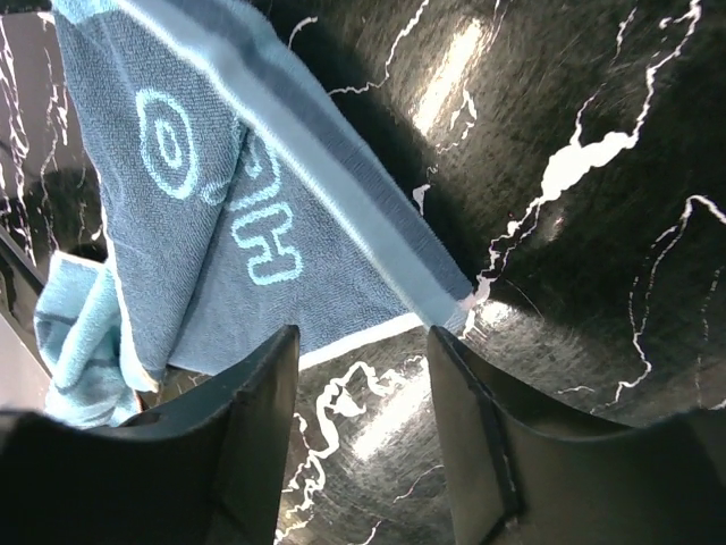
Camera-to-spot at pixel (529, 219) range, in centimetres? A rough figure will do. Answer: 14 centimeters
Checking: how far is the spot at pixel (348, 396) from my camera right now, in centimetres? A rough figure will do. Answer: 22 centimeters
Guess how far the spot at pixel (339, 177) is from the lens. (in centimetres) A rough figure will do. Answer: 15 centimeters
Estimate the true distance between the spot at pixel (529, 219) and the spot at pixel (663, 72). (in centimetres) A rough figure will do. Answer: 5 centimeters
Which has the larger distance to the camera, the spot at pixel (379, 187) or the spot at pixel (184, 375)? Answer: the spot at pixel (184, 375)
